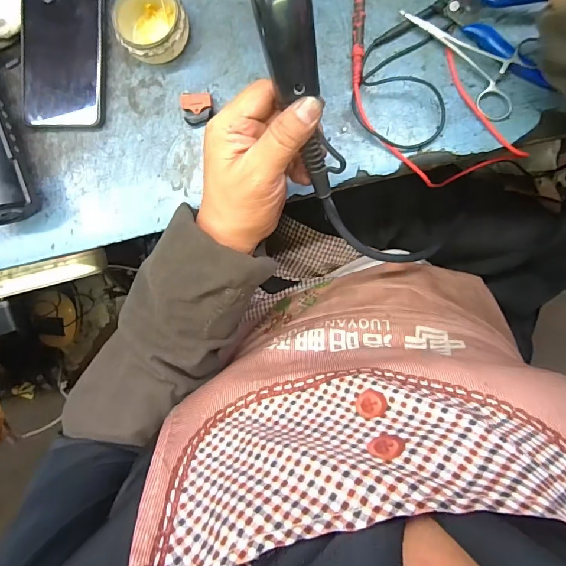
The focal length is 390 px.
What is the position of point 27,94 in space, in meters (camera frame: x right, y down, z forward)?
(-0.238, -0.177, 0.325)

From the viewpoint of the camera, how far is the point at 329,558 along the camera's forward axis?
180mm

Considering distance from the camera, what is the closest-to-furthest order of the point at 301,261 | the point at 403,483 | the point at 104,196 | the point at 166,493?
the point at 403,483
the point at 166,493
the point at 104,196
the point at 301,261

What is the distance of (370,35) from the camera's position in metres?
0.325

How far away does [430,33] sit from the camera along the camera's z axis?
319 millimetres

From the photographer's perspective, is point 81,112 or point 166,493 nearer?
point 166,493

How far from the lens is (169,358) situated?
1.028ft

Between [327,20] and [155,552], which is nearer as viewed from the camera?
[155,552]

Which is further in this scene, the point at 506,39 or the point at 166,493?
the point at 506,39

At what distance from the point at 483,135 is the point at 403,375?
0.706 ft

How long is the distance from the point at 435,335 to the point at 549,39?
22.7cm

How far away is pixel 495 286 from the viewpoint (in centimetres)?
55.8

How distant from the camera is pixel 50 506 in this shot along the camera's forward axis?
0.276m

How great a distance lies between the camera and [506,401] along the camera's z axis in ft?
0.841

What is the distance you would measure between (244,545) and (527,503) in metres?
0.110

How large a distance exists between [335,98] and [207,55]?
12.7cm

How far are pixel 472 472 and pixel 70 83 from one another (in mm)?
400

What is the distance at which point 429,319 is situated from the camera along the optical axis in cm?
36.0

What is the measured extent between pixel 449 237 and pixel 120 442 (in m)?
0.411

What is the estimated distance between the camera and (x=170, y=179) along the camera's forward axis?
343 mm

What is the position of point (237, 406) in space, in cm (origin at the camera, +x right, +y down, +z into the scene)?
(-3.0, 7.4, 26.4)

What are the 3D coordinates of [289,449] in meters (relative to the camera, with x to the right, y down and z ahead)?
(0.002, 0.079, 0.213)

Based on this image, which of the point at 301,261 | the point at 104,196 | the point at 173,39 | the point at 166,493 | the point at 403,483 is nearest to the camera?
the point at 403,483
